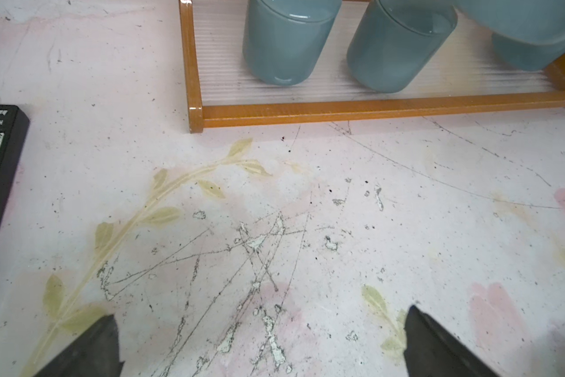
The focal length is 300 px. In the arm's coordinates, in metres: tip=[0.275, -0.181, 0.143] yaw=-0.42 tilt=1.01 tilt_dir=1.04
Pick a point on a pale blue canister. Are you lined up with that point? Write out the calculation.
Pale blue canister: at (524, 56)
Going straight down, the gripper lands at: (231, 342)
Offset right in the picture ≈ 0.334 m
Offset up in the picture ≈ 0.280 m
Picture right, in the arm's axes = (cos(yaw), sin(yaw)) = (cos(-0.42), sin(-0.42)) = (0.913, -0.408)
Picture up, in the arm's axes = (-sin(yaw), cos(yaw)) = (0.408, 0.913)
Move = offset right × picture right + offset up × picture up = 0.334 × (0.913, -0.408) + 0.280 × (0.408, 0.913) = (0.419, 0.119) m
Target = tip + move = (0.275, -0.181) + (0.419, 0.119) = (0.694, -0.062) m
Length of the move = √(0.419² + 0.119²) = 0.436 m
Lined up (within 0.02 m)? 0.436 ≥ 0.02, so no
